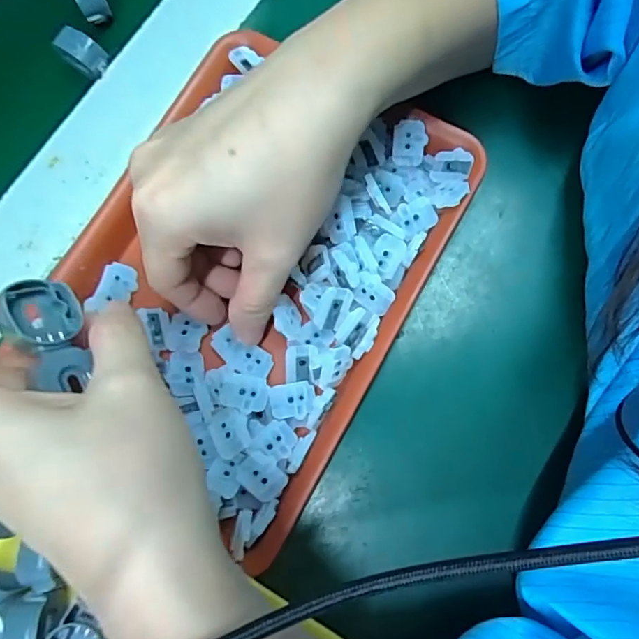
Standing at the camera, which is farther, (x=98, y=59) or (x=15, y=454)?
(x=98, y=59)

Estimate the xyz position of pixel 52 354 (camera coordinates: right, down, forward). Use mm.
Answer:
(-99, 14, 195)

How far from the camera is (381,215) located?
0.250 metres

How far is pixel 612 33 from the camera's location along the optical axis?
20.9 cm

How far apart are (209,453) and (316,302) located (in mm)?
85

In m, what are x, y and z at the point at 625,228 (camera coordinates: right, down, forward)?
(0.125, -0.037, 0.196)

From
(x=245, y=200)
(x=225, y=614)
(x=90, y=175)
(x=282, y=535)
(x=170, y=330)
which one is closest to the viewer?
(x=225, y=614)

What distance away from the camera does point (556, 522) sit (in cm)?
17.9

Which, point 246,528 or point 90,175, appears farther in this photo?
point 90,175

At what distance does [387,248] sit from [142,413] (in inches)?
5.52

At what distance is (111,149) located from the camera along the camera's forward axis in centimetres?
29.2

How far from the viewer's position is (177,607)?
135 mm

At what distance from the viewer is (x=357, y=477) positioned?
25.2 cm

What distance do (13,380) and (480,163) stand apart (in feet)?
0.737

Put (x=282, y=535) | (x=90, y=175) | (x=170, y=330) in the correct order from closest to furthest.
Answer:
(x=282, y=535) < (x=170, y=330) < (x=90, y=175)

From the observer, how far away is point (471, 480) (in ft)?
0.794

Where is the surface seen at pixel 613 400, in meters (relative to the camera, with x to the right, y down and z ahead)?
(0.121, 0.033, 0.194)

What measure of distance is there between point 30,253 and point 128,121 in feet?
0.297

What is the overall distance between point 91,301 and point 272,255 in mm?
103

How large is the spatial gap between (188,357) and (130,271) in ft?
0.187

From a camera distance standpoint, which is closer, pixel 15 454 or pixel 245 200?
pixel 15 454

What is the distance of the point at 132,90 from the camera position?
301 millimetres

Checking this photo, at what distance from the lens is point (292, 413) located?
0.232 meters
